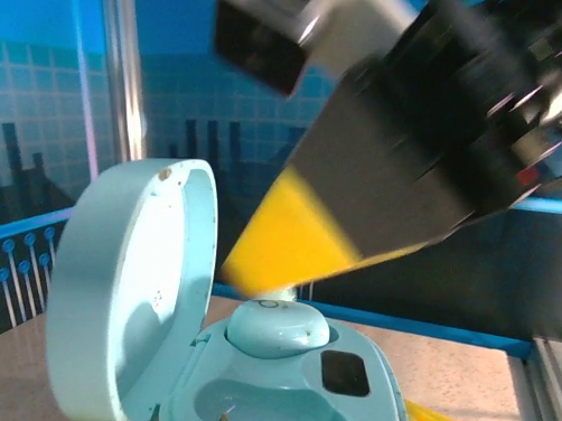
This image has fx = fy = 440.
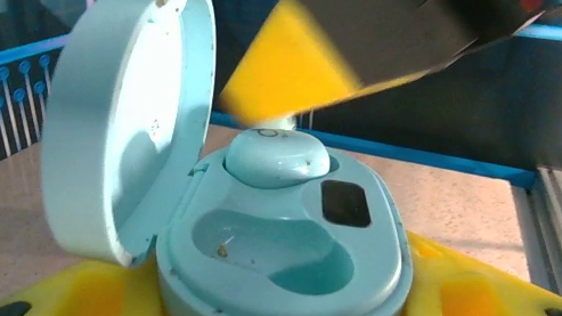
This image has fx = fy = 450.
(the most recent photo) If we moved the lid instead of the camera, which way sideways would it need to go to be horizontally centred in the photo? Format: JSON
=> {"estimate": "right"}
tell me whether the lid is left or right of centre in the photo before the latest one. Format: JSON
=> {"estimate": "left"}
